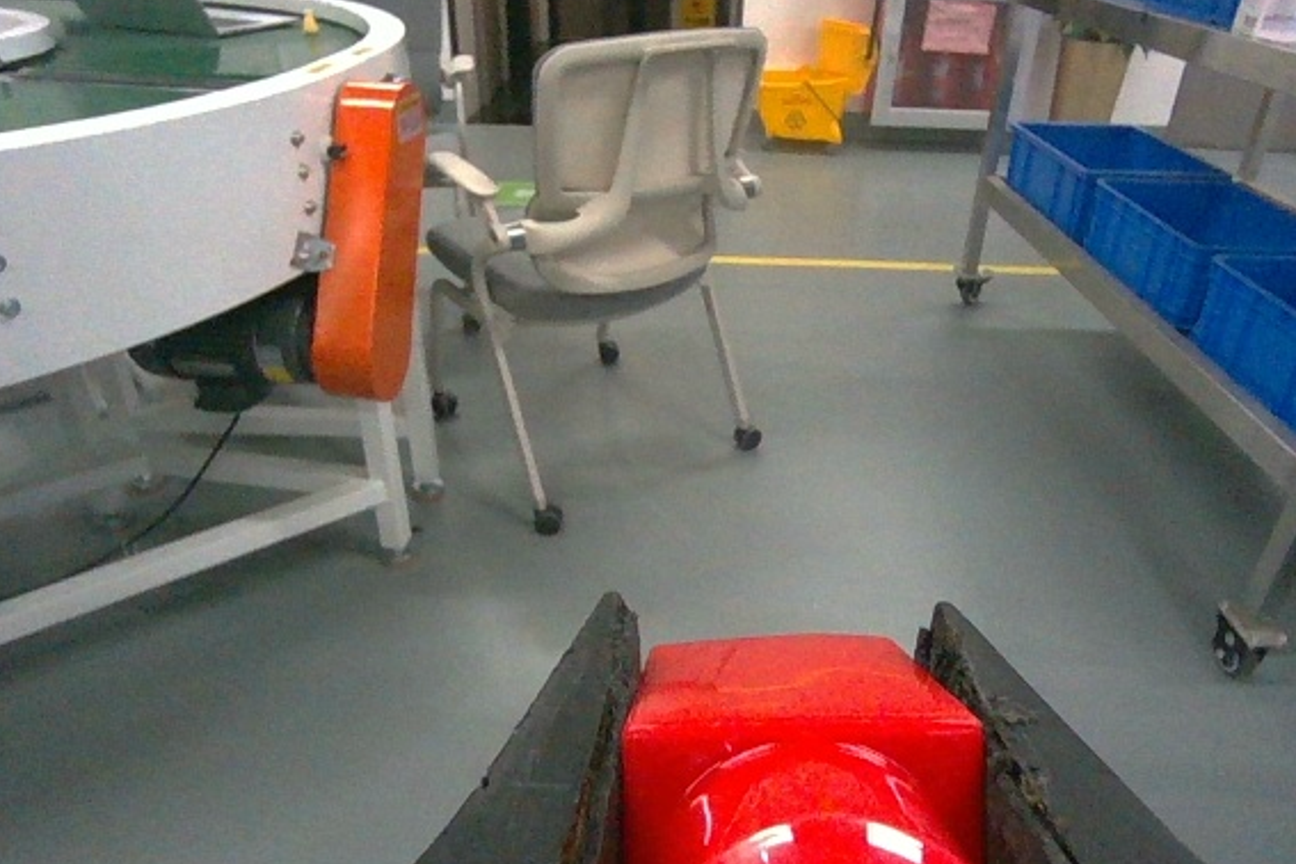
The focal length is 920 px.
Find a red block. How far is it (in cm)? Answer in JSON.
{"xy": [796, 766], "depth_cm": 7.5}
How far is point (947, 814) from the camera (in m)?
0.08
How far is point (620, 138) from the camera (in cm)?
144.3
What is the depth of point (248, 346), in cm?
126.8
